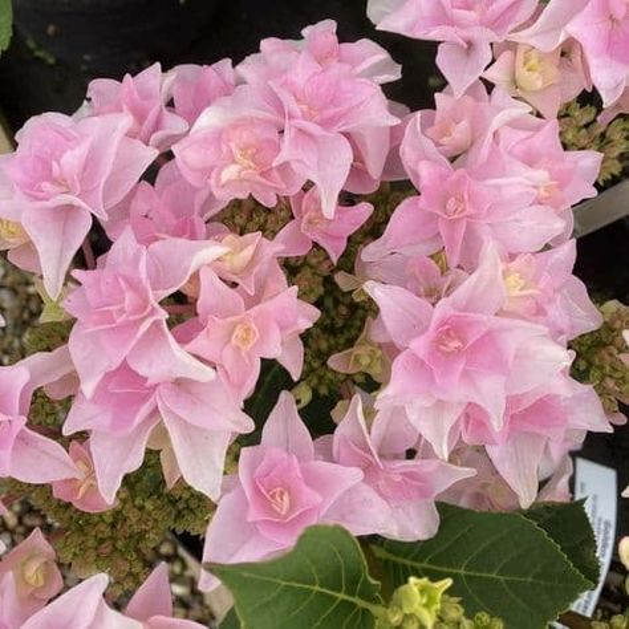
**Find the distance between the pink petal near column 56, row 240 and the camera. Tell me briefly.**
57.3 centimetres from the camera.

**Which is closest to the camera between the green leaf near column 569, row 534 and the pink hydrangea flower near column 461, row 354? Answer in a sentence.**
The pink hydrangea flower is closest.

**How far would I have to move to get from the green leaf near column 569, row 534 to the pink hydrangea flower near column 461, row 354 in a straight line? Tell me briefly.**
Estimated: 13.4 centimetres.

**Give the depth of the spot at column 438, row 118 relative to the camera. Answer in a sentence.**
The depth is 59.1 centimetres.

